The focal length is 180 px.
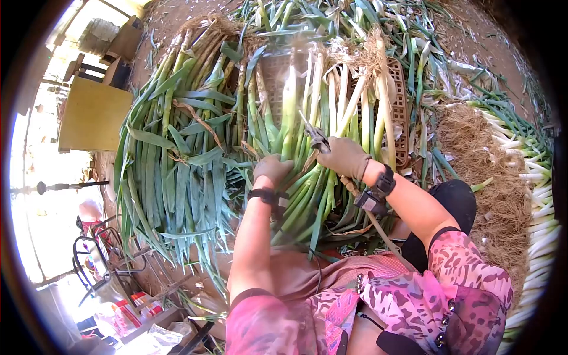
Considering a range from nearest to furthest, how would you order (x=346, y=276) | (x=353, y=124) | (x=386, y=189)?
(x=386, y=189) < (x=346, y=276) < (x=353, y=124)

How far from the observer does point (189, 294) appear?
1051 mm

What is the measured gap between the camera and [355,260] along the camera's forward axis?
0.465m

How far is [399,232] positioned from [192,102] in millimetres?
913

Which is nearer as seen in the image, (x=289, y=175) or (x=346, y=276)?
(x=346, y=276)

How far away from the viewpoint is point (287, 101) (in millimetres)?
516

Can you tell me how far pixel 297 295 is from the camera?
0.364 metres

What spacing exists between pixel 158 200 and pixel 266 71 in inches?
23.25

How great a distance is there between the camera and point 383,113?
41.1cm

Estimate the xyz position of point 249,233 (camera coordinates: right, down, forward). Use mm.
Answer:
(-74, 105, 333)

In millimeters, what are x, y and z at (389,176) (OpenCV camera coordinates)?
(188, -4, 300)

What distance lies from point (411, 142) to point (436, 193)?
1.369ft

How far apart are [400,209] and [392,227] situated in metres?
0.406

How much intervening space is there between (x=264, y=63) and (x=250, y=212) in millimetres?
550

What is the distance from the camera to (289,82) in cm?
52.3

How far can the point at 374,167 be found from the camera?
0.318 metres

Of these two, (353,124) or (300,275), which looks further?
(353,124)

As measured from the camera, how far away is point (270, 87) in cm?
58.7

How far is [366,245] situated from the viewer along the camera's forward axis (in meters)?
0.733

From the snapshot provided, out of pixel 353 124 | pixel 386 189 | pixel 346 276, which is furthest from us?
pixel 353 124

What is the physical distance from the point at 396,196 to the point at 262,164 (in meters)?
0.324

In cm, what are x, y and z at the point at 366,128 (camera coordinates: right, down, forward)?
(22.2, -14.3, 47.1)

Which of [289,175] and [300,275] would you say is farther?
[289,175]
